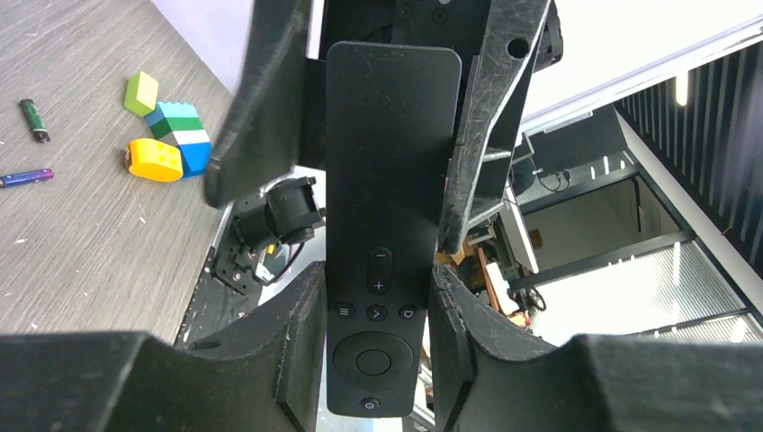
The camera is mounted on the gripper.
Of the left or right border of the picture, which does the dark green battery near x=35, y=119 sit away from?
Right
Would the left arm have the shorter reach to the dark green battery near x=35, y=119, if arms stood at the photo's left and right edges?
Yes
